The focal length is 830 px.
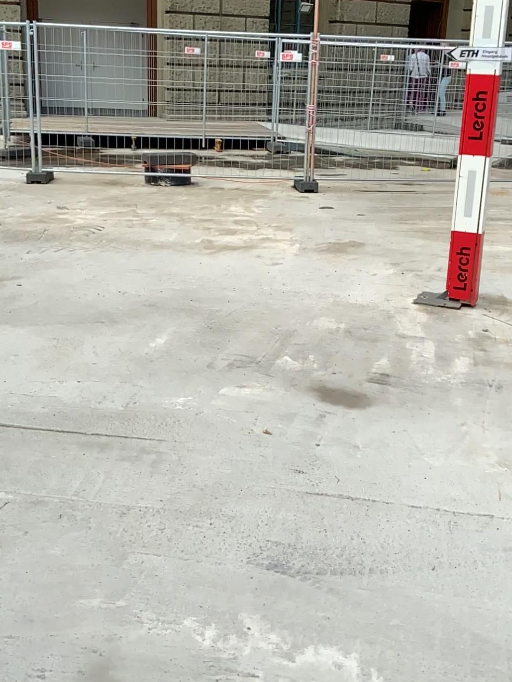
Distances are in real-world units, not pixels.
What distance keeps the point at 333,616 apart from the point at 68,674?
73 centimetres

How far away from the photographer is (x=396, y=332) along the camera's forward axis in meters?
4.90

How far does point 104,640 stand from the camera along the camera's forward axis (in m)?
2.22

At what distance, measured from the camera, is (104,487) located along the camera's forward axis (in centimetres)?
298

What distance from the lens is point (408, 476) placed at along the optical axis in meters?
3.17

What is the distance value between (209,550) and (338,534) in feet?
1.41

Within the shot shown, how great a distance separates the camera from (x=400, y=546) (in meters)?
2.70

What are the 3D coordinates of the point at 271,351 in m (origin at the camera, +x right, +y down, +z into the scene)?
(0.08, 0.06, 4.46)

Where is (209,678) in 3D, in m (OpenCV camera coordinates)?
(-0.11, 0.83, 2.11)

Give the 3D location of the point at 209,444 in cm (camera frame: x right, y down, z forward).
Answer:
(-19, 42, 336)

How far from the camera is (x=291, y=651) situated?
2.21 meters

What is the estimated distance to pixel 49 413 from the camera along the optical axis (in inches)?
140

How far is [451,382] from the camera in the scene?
13.7 feet

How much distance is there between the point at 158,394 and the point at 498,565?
69.3 inches

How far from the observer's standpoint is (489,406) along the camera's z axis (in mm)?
3879
